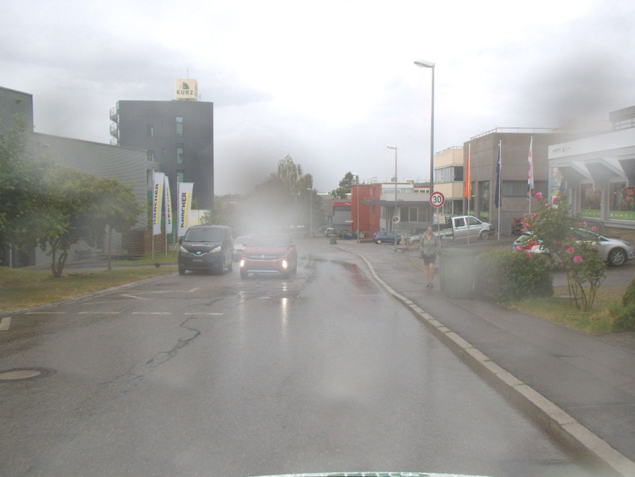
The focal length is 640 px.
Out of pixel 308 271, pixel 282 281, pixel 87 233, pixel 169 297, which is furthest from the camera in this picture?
pixel 308 271

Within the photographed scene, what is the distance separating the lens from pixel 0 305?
44.6 ft

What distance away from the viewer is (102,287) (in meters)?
18.3

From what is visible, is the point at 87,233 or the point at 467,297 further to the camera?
the point at 87,233

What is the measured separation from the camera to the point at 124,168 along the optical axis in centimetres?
4982

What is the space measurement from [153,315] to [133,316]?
50 cm

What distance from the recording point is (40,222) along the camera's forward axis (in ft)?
45.4

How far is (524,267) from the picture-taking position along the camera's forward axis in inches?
518

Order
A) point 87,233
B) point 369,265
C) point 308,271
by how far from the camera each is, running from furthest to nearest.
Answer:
point 369,265
point 308,271
point 87,233

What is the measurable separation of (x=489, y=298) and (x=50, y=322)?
9.06m

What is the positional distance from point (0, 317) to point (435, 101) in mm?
17513

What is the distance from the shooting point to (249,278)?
22323 mm

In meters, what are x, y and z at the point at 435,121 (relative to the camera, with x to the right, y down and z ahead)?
(4.57, -4.34, 24.64)

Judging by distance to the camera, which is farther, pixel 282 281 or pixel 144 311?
pixel 282 281

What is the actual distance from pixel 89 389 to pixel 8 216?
8683 millimetres

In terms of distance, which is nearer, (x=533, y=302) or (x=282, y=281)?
(x=533, y=302)

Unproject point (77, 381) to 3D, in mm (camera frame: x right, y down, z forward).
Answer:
(-2514, 1430, 6842)

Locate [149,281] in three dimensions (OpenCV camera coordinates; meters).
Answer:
(-5.29, 1.30, 20.50)

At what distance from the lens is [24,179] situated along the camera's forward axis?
44.6 ft

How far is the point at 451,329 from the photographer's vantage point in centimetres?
983

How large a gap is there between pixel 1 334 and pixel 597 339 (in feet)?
28.6

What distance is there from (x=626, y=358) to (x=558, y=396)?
205cm

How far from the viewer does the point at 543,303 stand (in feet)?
39.2
